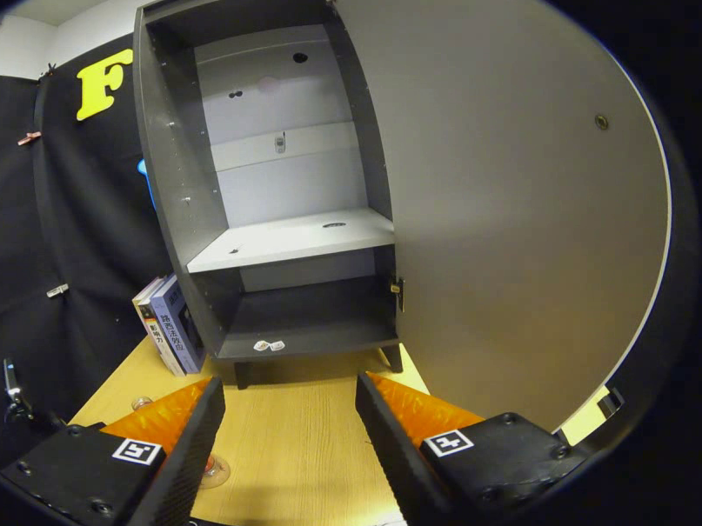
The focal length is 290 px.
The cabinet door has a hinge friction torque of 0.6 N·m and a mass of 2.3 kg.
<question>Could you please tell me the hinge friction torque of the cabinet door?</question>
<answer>The hinge friction torque of the cabinet door is 0.6 N·m.</answer>
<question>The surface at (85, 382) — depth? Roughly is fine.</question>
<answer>58 cm</answer>
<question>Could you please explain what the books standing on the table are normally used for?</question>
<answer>Books are normally used for reading and learning.</answer>
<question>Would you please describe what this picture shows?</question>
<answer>A gripper with orange pads is reaching over a light wooden table towards an open, empty grey cabinet, with some books beside it and a yellow letter F on a dark curtain behind.</answer>
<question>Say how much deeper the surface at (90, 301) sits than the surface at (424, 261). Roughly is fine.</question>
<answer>29 cm</answer>
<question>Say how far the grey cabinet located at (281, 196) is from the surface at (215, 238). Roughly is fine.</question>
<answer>18 cm</answer>
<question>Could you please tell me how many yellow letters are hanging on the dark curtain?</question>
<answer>One yellow letter</answer>
